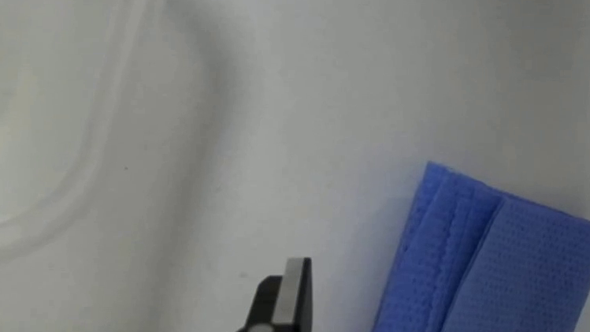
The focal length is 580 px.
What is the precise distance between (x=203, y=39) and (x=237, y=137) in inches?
1.20

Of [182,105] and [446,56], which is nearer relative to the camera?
[182,105]

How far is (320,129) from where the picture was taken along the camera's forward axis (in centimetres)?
19.7

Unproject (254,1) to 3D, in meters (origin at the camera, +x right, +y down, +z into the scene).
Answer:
(-0.012, -0.049, 0.179)

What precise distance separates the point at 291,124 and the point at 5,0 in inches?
3.26

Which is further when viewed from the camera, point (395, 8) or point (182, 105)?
point (395, 8)

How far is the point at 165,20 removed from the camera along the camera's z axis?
168 millimetres

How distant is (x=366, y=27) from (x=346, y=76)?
18 mm

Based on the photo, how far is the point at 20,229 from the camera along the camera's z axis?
0.525ft

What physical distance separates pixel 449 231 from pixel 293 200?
0.214 feet

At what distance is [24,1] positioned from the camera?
0.153m

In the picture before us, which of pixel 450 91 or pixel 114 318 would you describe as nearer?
pixel 114 318

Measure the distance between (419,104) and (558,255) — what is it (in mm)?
98

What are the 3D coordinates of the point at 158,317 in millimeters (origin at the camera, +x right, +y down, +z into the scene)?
(-42, 47, 181)

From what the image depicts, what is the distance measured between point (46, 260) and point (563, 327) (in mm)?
217

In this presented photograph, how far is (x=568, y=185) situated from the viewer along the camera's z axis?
0.263m

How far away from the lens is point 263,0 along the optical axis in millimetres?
181

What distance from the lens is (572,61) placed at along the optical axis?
0.249 m

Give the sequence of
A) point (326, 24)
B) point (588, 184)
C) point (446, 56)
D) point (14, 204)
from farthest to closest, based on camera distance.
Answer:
point (588, 184), point (446, 56), point (326, 24), point (14, 204)

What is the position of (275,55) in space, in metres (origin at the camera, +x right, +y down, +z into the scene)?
(-0.006, -0.034, 0.185)

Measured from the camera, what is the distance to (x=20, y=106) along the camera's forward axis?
0.512 feet

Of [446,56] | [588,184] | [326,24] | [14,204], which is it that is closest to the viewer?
[14,204]

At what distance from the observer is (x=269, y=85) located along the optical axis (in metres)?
0.186
